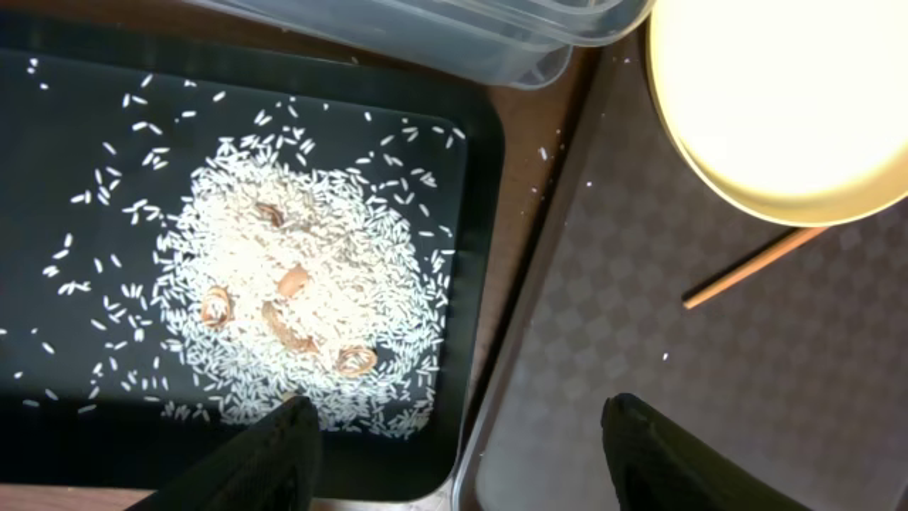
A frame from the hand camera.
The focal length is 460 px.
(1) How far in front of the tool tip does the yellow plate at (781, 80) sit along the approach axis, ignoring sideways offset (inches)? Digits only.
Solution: 7.1
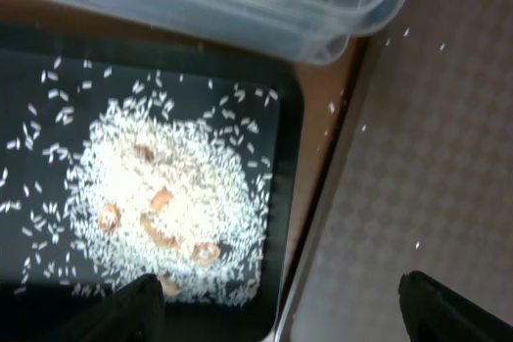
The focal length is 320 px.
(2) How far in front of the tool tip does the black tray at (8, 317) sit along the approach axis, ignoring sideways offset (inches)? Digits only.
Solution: 3.1
